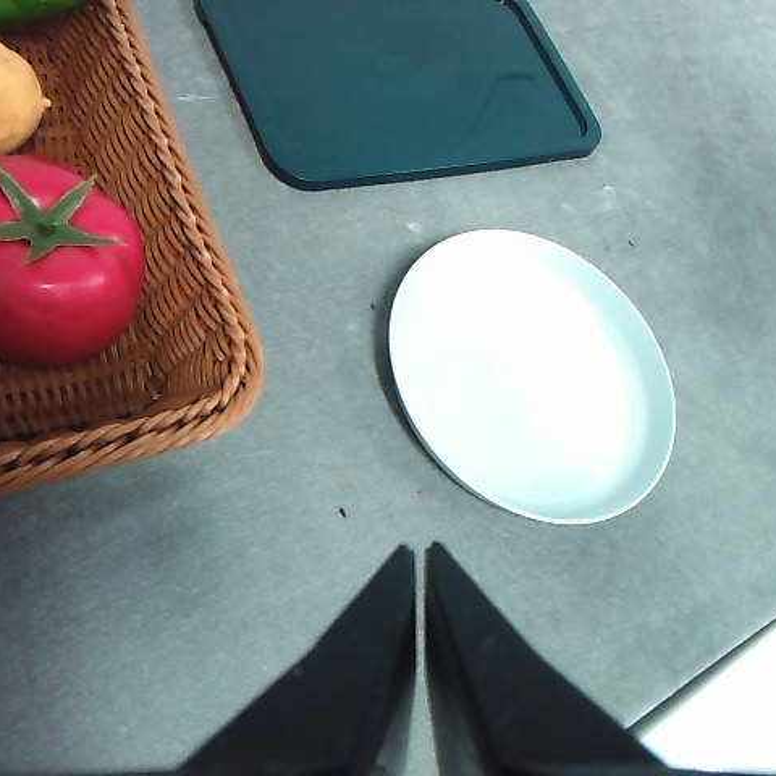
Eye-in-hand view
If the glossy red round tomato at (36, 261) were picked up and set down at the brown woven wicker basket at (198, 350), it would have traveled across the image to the right.
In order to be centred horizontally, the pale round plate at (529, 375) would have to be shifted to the left.
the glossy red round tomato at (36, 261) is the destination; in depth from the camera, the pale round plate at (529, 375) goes closer
